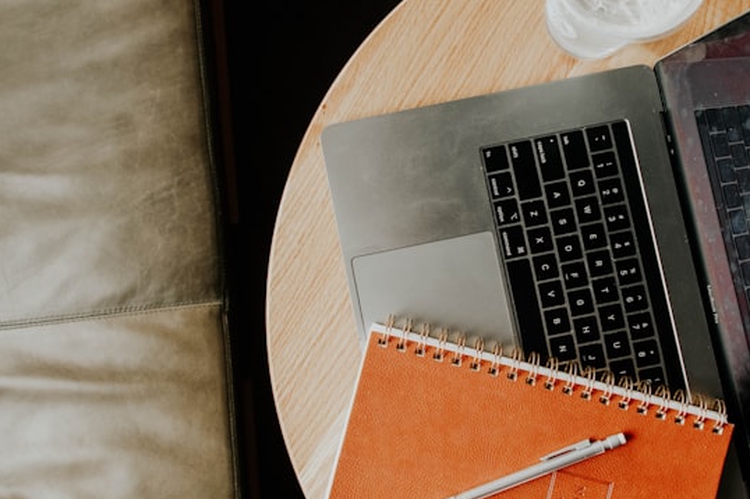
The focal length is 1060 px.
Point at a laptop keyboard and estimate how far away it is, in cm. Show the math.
Pixel: (583, 252)
Edge pixels: (538, 138), (628, 375)
Size in pixels = √((628 - 538)² + (375 - 138)²) = 254 px
Actual size ≈ 17.3 cm
Distance from the camera = focal length × actual size / size in pixels = 1060 × 17.3 / 254 = 72.2 cm
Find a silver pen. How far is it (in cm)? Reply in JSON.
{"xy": [527, 474], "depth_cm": 66.4}
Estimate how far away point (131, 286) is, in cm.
81.9
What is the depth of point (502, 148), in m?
0.730
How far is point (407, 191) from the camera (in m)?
0.730
